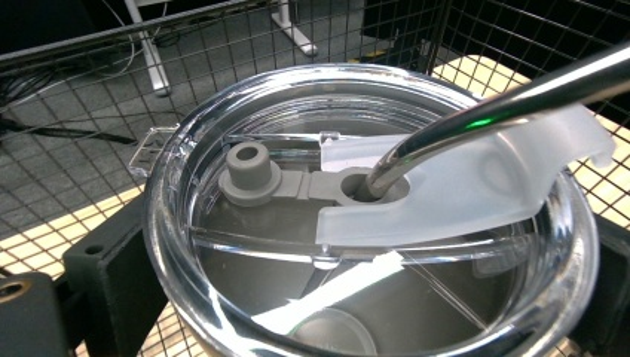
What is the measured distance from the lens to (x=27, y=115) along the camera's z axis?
4.549 ft

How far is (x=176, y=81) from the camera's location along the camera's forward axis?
157.6 cm

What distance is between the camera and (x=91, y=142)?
4.480ft

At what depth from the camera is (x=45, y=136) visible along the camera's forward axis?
50.97 inches

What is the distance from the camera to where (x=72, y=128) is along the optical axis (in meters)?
1.33

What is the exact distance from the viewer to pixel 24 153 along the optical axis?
1226mm

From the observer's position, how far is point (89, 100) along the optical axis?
1.47 metres
